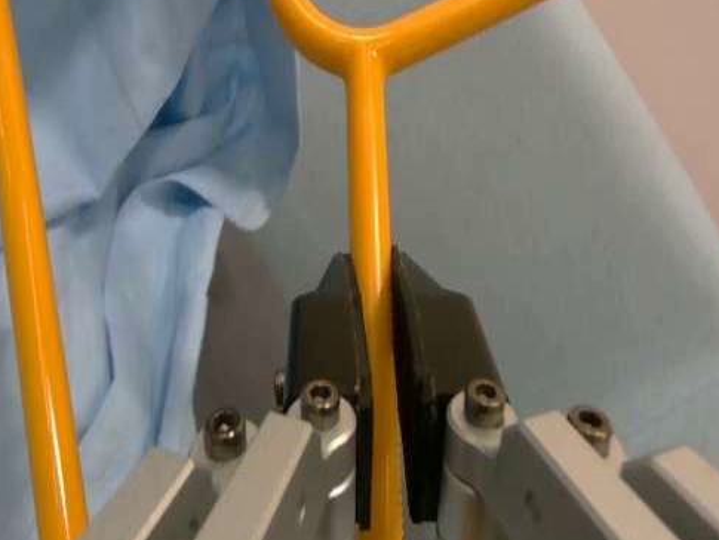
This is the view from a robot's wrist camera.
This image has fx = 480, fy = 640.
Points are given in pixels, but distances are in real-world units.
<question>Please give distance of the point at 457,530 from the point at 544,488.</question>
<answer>~2.6 cm</answer>
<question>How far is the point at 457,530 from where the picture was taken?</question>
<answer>Depth: 8.9 cm.</answer>
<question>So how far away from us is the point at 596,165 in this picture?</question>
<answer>Maybe 48.0 cm.</answer>
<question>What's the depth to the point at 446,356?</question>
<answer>9.8 cm, roughly.</answer>
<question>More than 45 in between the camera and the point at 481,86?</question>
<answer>no</answer>
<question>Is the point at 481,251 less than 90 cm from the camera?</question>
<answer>yes</answer>
